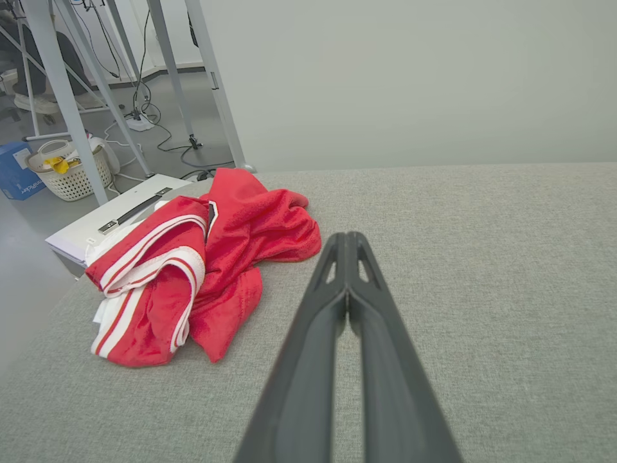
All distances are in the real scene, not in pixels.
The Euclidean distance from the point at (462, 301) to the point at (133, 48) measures 263.9 centimetres.
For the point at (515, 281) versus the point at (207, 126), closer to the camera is the point at (515, 281).
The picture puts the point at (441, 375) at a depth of 19.9 centimetres.
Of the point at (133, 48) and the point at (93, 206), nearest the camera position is the point at (93, 206).
